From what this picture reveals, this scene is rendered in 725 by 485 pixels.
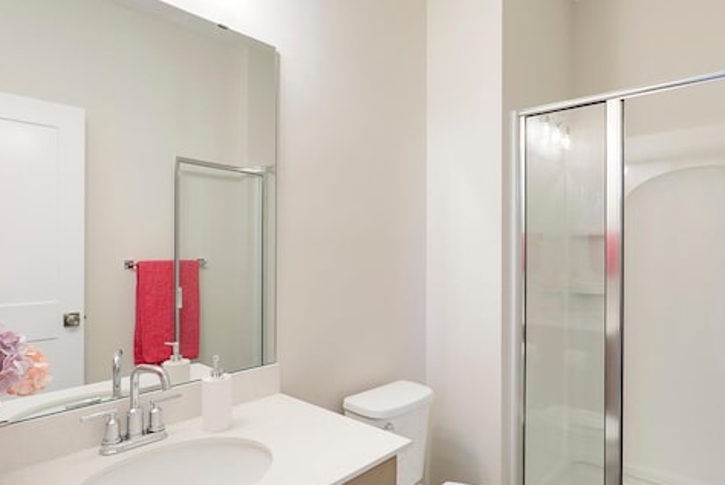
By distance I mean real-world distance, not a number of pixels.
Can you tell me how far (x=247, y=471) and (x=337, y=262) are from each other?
30.5 inches

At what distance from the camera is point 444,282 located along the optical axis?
2.02 m

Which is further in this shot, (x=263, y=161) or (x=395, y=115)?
(x=395, y=115)

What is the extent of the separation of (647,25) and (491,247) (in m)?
1.54

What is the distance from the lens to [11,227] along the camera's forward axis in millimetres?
971

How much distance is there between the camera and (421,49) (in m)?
2.07

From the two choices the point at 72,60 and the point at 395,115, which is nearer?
the point at 72,60

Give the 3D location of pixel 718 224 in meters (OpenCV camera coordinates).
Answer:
(1.67, -0.08, 2.09)

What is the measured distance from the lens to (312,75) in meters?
1.60

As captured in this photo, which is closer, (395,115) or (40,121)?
(40,121)

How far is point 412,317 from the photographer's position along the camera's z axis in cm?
201

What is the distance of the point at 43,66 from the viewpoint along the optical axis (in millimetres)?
1025

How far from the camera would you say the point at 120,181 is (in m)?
1.15

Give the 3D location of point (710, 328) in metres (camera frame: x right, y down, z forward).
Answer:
(1.64, 0.41, 2.08)

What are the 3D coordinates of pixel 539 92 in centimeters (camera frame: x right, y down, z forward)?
(83, -70, 212)

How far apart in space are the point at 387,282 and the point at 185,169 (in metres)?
0.94

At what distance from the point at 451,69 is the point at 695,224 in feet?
4.57

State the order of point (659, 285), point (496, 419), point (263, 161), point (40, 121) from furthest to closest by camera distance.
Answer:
point (659, 285) → point (496, 419) → point (263, 161) → point (40, 121)

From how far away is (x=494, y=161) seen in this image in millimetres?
1858

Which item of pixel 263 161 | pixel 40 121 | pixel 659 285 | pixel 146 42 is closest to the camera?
pixel 40 121

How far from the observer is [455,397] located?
1964 mm

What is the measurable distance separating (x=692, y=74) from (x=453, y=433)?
6.78ft

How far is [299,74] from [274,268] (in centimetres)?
67
